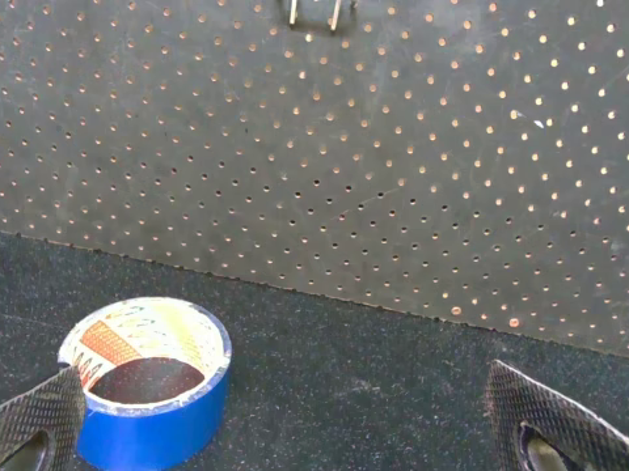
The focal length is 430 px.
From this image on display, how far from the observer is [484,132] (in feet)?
1.051

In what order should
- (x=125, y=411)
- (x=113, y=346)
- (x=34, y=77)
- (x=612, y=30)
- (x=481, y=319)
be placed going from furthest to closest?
(x=481, y=319), (x=34, y=77), (x=612, y=30), (x=113, y=346), (x=125, y=411)

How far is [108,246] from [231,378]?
0.180 m

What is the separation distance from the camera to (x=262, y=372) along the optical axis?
298mm

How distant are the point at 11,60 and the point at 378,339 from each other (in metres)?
0.361

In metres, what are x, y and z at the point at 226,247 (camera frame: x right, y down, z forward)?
(-0.077, 0.011, 0.369)

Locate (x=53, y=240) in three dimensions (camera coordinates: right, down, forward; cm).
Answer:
(-24.0, 0.4, 37.6)

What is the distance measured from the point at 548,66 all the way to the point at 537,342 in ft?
0.754

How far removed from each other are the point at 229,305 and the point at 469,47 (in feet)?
0.853

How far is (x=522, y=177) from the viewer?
33.3 centimetres

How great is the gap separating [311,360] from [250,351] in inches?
1.77

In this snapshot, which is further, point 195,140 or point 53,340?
point 195,140

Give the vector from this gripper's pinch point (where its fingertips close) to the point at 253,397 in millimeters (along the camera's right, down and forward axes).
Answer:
(-33, 75, 179)

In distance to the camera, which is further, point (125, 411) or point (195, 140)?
point (195, 140)

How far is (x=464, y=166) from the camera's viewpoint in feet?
1.086

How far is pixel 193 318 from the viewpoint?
267mm

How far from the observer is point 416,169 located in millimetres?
333

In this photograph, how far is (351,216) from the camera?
0.352m

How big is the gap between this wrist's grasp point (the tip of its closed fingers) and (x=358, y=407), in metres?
0.211

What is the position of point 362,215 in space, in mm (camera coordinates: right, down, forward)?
(38, -16, 351)

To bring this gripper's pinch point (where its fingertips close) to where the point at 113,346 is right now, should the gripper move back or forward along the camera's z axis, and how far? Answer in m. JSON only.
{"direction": "forward", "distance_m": 0.164}

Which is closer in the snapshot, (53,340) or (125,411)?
(125,411)

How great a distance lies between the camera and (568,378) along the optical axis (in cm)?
35.6

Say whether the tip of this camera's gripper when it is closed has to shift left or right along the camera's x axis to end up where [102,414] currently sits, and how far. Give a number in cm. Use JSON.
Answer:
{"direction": "left", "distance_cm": 9.3}

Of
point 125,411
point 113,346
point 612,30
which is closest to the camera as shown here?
point 125,411

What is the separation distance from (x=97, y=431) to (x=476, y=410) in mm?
246

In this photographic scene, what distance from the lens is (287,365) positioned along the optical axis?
308 mm
